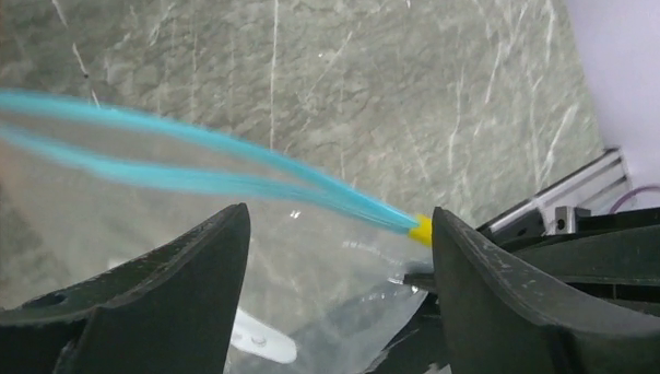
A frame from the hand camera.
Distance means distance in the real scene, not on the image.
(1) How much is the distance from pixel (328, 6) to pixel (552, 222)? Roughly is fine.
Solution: Approximately 403 mm.
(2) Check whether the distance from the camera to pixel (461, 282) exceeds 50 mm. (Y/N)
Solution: Y
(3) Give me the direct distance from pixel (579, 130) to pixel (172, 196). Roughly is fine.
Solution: Best guess: 544 mm.
